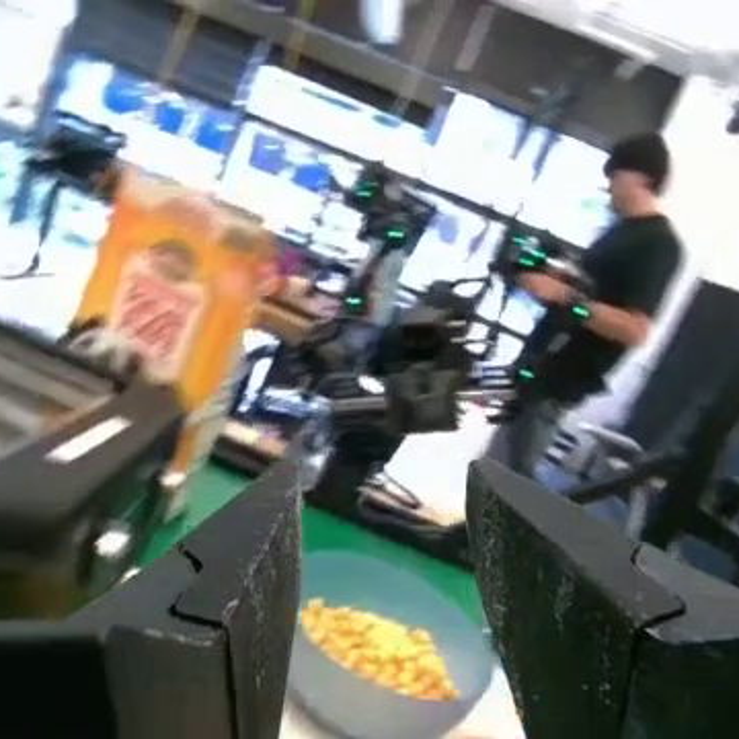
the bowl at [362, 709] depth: 0.428 metres
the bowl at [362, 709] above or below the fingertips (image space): below
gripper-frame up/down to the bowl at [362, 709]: down 0.293 metres
